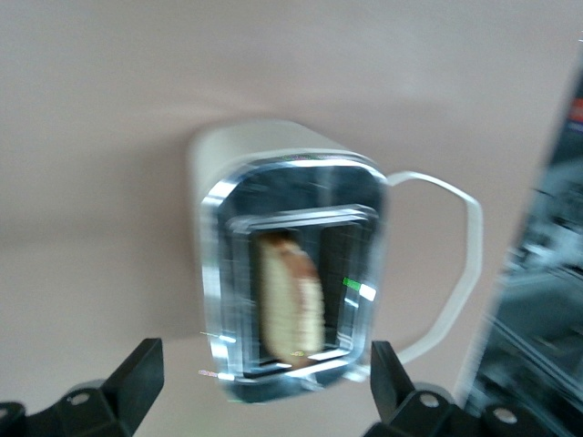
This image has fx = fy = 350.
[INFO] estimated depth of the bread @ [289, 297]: 26.7 centimeters
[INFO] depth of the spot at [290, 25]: 38.0 centimeters
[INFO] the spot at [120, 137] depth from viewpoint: 37.0 centimeters
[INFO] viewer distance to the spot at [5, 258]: 38.0 centimeters
